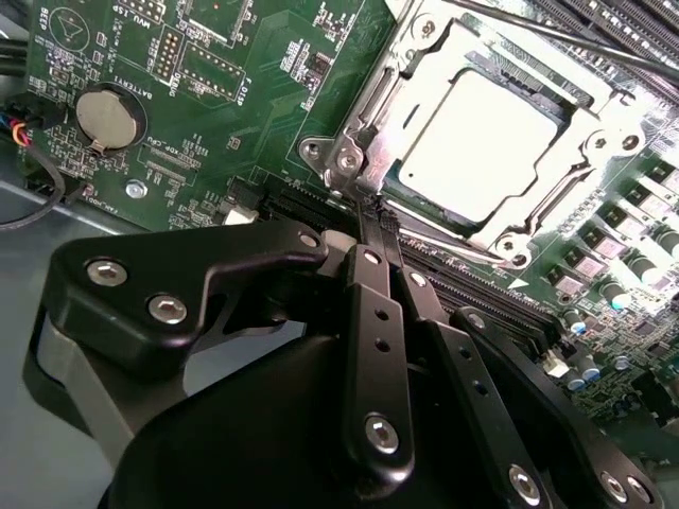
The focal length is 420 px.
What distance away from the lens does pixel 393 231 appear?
0.480ft

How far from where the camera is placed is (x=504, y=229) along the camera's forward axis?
0.157 metres

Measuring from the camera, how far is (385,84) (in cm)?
13.0

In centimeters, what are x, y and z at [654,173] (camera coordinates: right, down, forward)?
(11.2, -2.8, 14.7)

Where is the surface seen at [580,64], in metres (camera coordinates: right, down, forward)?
(0.075, -0.059, 0.129)

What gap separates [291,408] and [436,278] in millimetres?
116

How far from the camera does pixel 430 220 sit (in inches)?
6.27

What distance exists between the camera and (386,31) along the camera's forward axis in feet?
0.419

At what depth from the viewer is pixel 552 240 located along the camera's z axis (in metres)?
0.165

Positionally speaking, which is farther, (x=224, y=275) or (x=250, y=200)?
(x=250, y=200)

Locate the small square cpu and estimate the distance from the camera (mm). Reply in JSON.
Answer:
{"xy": [477, 143], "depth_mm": 138}

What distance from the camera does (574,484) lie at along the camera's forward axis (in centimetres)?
7.9

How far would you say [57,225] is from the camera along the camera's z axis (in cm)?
15.3

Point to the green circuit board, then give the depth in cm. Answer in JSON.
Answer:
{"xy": [228, 127], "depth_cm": 14.6}

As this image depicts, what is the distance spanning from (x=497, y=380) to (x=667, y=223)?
0.112 m

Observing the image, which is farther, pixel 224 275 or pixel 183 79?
pixel 183 79

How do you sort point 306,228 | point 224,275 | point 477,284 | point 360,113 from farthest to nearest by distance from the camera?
point 477,284
point 360,113
point 306,228
point 224,275

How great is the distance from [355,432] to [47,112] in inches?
5.68

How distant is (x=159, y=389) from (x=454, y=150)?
0.113m
